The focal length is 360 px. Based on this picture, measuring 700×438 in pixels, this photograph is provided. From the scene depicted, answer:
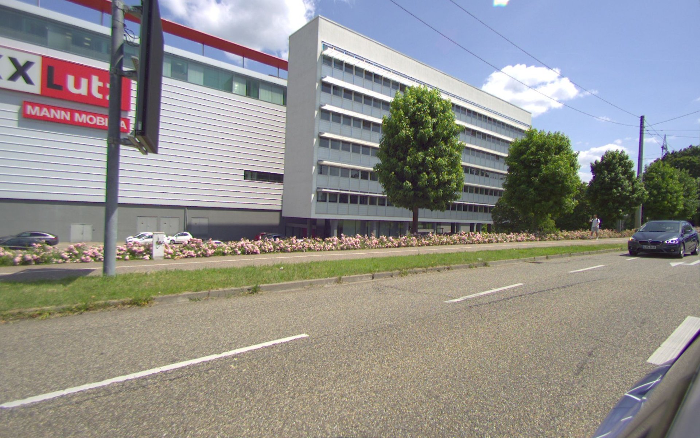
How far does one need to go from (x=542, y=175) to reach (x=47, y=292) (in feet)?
85.3

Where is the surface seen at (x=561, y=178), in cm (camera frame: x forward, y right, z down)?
(2353, 1405, -227)

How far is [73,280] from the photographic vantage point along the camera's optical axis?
22.7 feet

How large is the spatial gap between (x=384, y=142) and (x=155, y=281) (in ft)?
48.6

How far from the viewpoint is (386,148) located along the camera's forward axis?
19.4 meters

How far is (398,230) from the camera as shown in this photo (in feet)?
56.4

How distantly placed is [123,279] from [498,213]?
53.5 m

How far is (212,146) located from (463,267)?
5052cm

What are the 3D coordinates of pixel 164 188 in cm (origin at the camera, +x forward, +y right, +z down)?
(5035, -2518, -356)

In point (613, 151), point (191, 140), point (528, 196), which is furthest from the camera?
point (191, 140)

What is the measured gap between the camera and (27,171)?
4143 centimetres

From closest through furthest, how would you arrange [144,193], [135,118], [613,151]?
1. [135,118]
2. [613,151]
3. [144,193]

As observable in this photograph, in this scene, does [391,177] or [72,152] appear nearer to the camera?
[391,177]

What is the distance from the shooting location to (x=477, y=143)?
6837 centimetres

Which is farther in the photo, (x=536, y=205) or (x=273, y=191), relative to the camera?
(x=273, y=191)

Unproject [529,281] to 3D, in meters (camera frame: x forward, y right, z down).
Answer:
(8.49, 4.32, 1.52)

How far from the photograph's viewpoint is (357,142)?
4993cm

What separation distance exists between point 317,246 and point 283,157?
38.5 meters

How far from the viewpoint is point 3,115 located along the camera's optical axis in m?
40.0

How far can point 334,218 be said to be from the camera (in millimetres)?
47977

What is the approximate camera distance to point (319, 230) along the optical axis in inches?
2640

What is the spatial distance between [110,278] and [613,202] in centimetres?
3665
